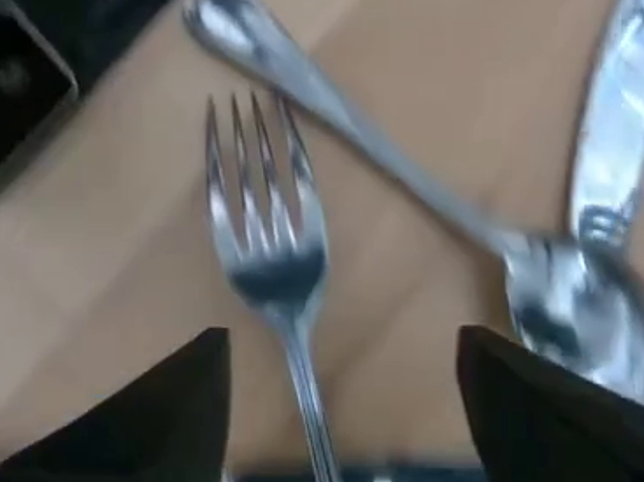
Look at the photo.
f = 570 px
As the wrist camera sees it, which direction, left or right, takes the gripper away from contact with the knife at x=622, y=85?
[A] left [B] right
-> A
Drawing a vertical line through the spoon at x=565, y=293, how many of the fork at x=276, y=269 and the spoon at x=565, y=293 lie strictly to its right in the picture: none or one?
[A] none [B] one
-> A
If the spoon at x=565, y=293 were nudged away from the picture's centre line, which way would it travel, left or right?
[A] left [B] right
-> B
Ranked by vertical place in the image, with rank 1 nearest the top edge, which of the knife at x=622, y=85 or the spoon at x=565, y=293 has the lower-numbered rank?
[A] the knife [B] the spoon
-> A
